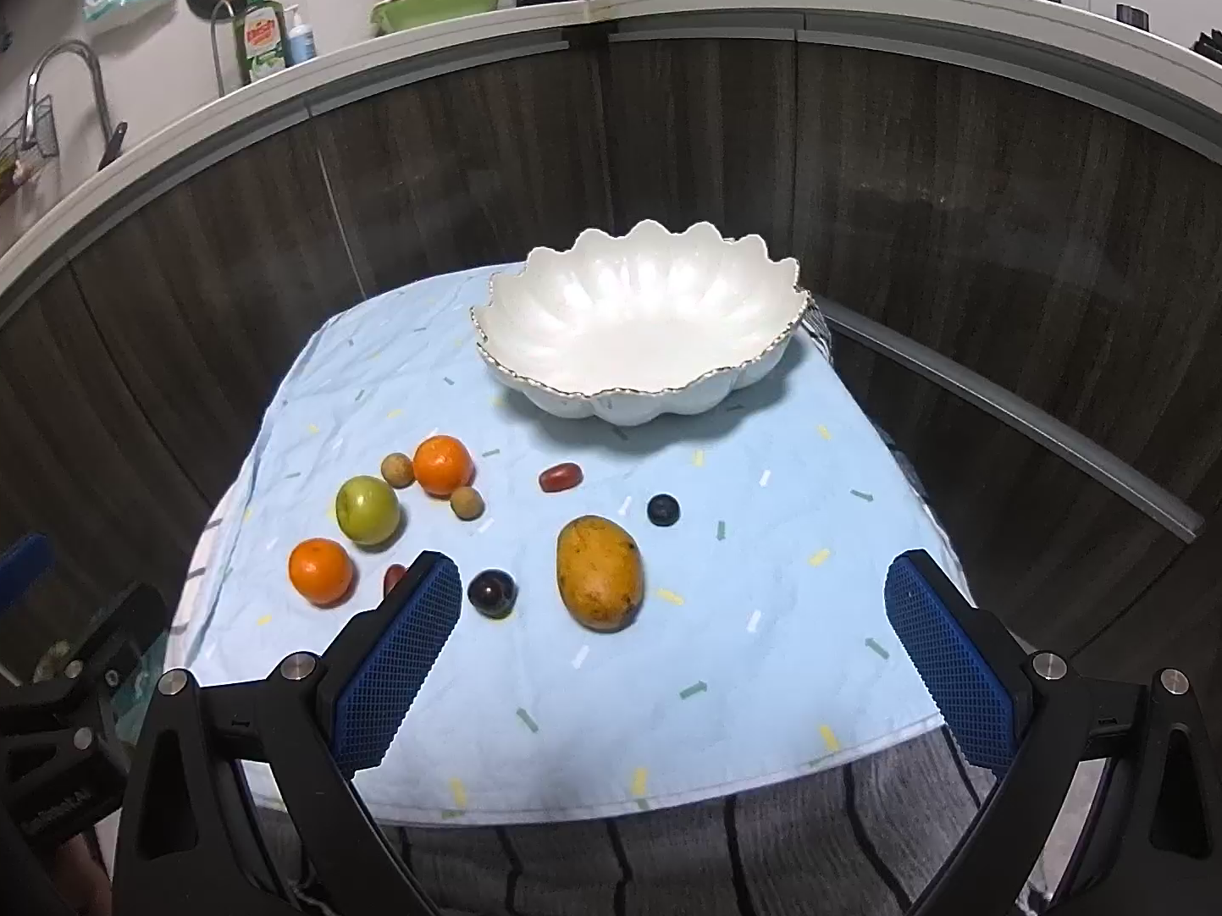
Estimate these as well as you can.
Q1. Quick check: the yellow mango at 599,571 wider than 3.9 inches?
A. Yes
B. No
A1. B. No

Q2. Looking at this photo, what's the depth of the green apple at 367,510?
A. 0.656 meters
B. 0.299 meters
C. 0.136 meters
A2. B. 0.299 meters

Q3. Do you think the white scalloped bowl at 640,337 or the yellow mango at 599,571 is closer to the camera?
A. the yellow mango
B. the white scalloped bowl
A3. A. the yellow mango

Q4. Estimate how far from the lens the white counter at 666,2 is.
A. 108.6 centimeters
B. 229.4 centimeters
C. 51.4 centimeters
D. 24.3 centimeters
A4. C. 51.4 centimeters

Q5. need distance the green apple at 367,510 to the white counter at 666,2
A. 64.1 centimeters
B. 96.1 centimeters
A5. A. 64.1 centimeters

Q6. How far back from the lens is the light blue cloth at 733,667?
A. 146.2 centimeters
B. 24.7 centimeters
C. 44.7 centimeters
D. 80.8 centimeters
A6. B. 24.7 centimeters

